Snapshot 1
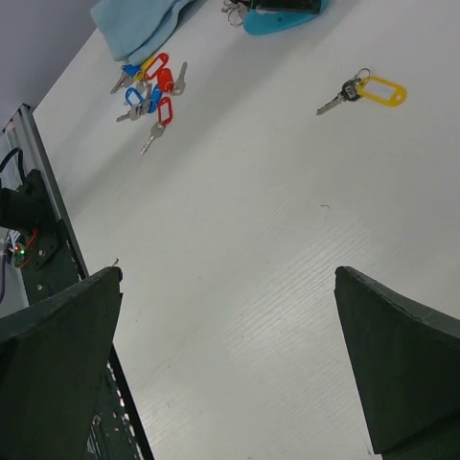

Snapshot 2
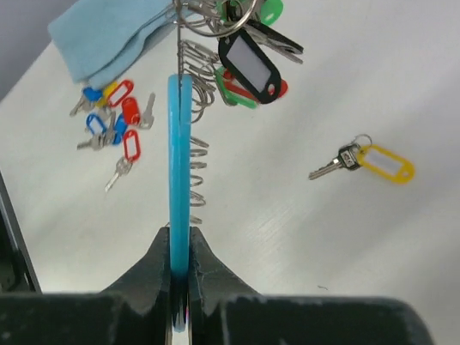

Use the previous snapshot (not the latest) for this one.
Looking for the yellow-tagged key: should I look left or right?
Right.
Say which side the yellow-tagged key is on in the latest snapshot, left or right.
Right.
